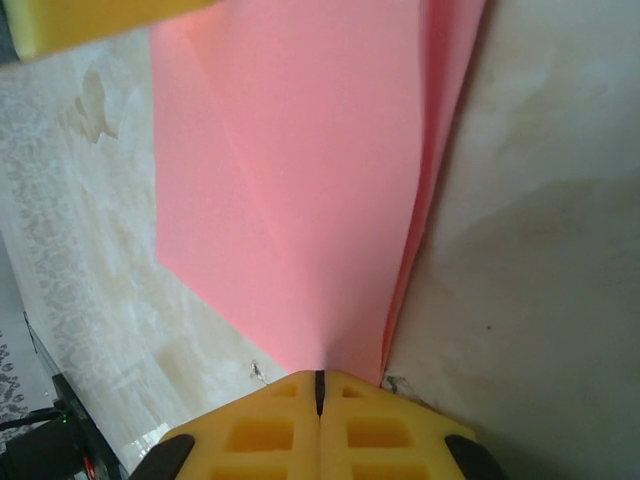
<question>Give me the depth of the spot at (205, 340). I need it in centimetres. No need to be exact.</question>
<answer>14 cm</answer>
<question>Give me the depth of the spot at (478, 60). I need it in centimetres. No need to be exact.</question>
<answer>5 cm</answer>
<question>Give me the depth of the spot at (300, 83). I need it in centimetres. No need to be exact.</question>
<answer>7 cm</answer>
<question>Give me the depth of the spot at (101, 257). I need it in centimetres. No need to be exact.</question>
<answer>21 cm</answer>
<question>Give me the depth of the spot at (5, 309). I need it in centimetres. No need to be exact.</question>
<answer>61 cm</answer>
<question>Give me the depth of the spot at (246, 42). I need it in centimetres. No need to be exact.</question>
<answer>8 cm</answer>
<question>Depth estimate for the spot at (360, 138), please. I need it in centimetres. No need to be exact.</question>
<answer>7 cm</answer>
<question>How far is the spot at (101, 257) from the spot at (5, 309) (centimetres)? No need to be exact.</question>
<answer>56 cm</answer>
